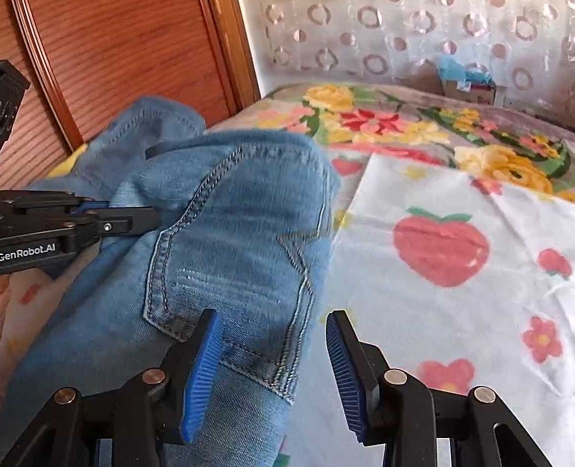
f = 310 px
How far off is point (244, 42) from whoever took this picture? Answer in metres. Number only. 1.892
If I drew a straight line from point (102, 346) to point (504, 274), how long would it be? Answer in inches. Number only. 10.0
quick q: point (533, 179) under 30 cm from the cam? nope
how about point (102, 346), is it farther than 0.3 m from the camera nope
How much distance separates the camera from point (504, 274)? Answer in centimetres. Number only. 18.4
